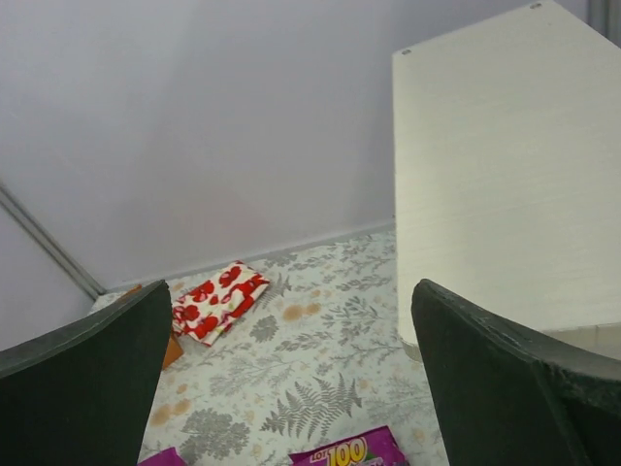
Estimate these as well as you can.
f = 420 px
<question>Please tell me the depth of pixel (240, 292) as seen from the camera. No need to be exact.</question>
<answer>Approximately 81 centimetres.</answer>
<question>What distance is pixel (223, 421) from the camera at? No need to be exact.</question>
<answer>Approximately 65 centimetres.</answer>
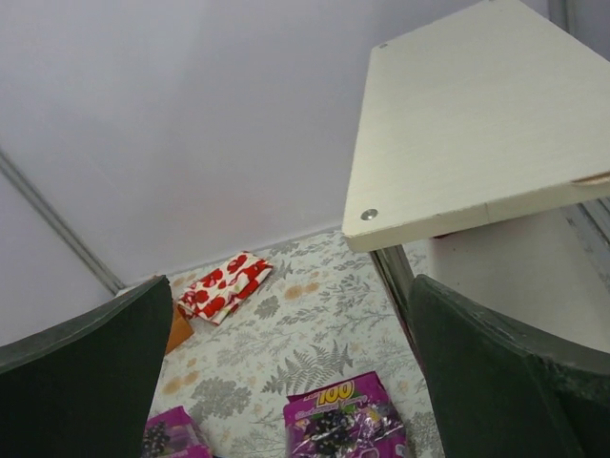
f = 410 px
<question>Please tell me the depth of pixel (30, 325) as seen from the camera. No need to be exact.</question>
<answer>Approximately 96 centimetres.</answer>
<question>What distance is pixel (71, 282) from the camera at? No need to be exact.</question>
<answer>Approximately 108 centimetres.</answer>
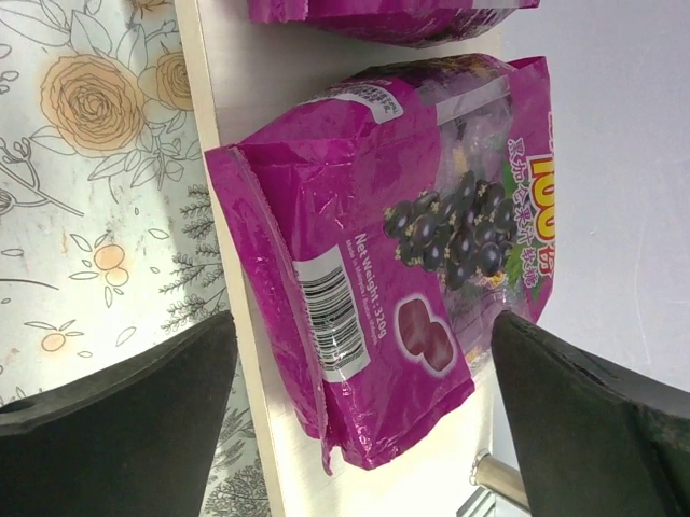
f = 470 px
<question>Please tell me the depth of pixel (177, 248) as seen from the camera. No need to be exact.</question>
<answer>Approximately 23 centimetres.</answer>
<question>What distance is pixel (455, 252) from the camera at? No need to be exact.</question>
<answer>Approximately 19 centimetres.</answer>
